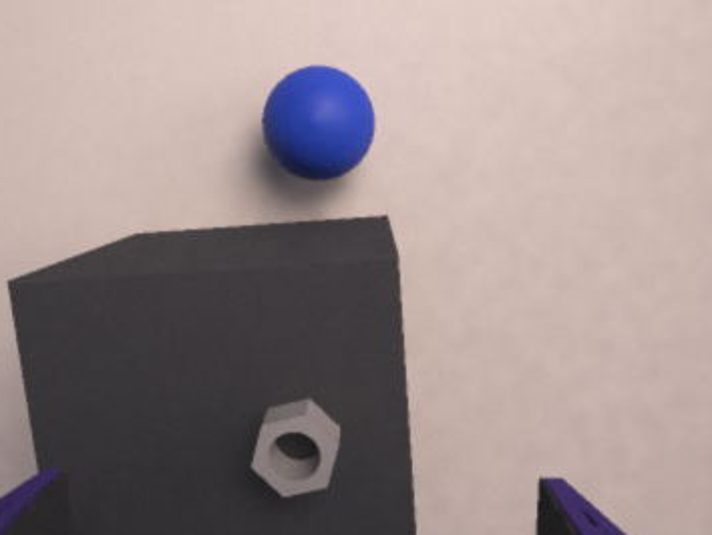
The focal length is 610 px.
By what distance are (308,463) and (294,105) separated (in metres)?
0.109

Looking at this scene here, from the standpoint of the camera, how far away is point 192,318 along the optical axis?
155 millimetres

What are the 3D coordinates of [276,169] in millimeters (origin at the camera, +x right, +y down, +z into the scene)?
(-31, -38, 236)

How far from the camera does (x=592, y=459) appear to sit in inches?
10.11

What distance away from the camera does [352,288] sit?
15.3cm

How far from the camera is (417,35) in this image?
0.740 ft

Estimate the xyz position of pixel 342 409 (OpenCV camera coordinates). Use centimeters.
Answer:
(-0.3, 3.6, 15.9)

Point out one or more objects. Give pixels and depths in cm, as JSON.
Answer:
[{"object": "ball", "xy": [318, 123], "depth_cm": 19.4}, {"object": "box", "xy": [190, 411], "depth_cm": 16.0}, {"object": "nut", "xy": [292, 469], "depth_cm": 15.7}]

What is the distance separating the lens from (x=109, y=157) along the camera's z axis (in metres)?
0.237

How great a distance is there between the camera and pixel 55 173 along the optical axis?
238 millimetres

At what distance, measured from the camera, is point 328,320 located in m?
0.154

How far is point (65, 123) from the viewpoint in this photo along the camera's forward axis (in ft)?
0.769
